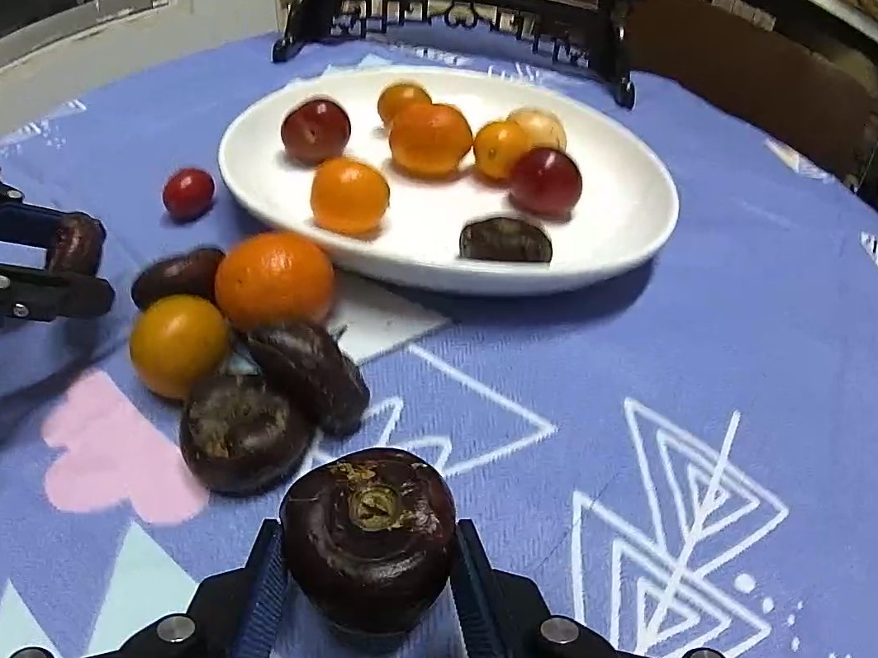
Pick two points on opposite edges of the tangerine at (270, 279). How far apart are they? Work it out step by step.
Actual span ≈ 4.4 cm
Opposite edges: (214, 286), (333, 272)
Apparent span = √((333 − 214)² + (286 − 272)²) = 120 px
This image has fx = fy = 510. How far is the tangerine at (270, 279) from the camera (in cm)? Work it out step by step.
Distance from the camera = focal length × actual span ÷ apparent span = 510 × 4.4 ÷ 120 = 18.7 cm
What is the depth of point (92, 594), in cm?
13.3
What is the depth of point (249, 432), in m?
0.15
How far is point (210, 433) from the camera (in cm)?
14.9
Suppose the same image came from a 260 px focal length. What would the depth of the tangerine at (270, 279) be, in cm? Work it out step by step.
Distance from the camera = focal length × actual span ÷ apparent span = 260 × 4.4 ÷ 120 = 9.5 cm
